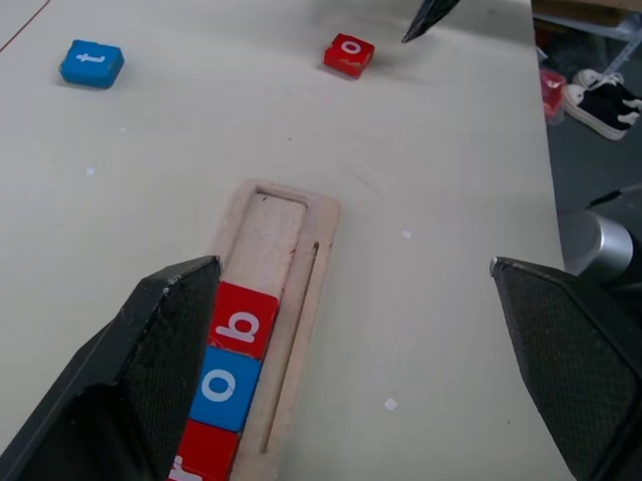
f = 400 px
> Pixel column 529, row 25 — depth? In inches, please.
around 14.3 inches
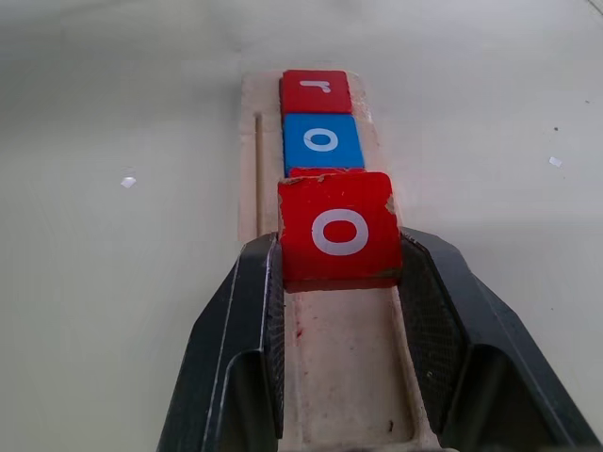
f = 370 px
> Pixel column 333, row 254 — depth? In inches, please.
around 3.7 inches
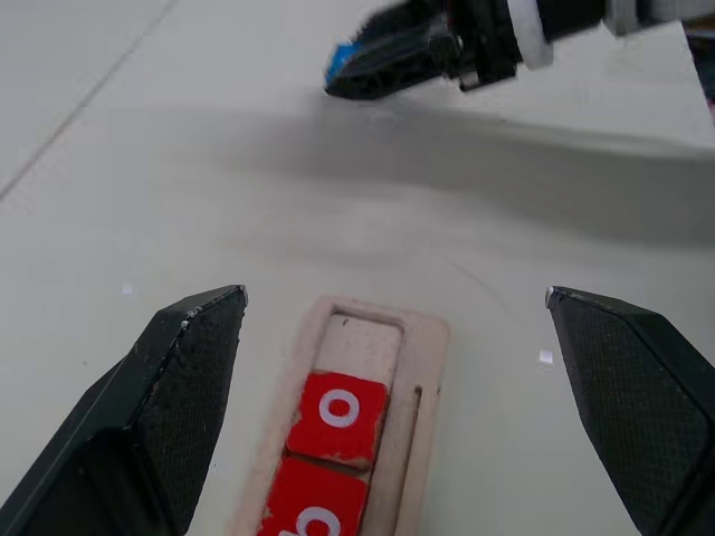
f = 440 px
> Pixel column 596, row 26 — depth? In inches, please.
around 7.7 inches
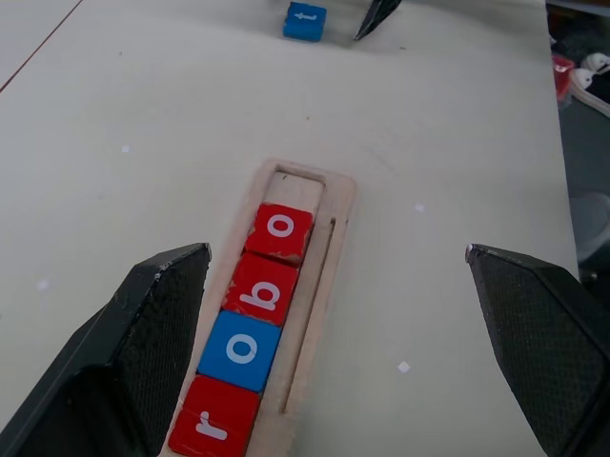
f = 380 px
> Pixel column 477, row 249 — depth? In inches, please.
around 3.9 inches
